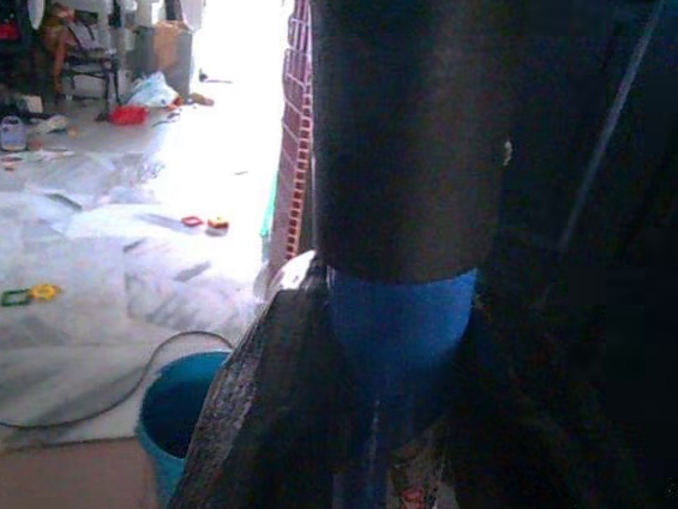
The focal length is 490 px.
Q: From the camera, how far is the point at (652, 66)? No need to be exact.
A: 25in
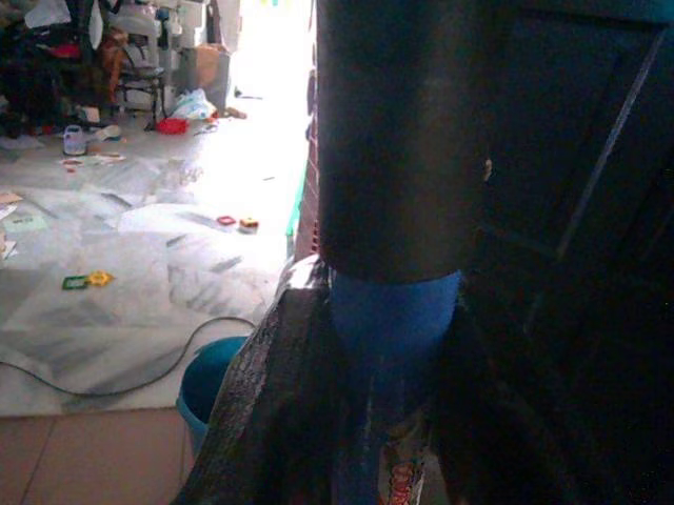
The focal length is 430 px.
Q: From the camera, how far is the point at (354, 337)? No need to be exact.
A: 3in
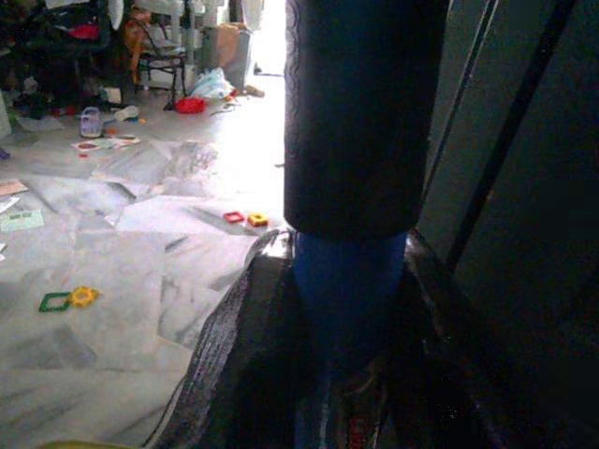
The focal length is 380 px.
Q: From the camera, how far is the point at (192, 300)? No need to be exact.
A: 46in
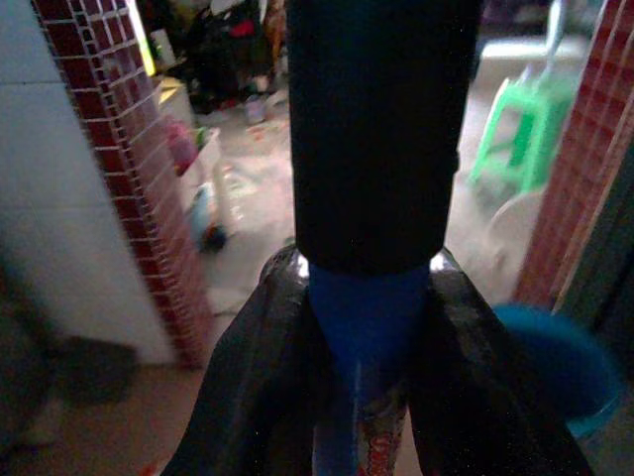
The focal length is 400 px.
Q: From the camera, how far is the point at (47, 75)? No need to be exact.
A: 25in
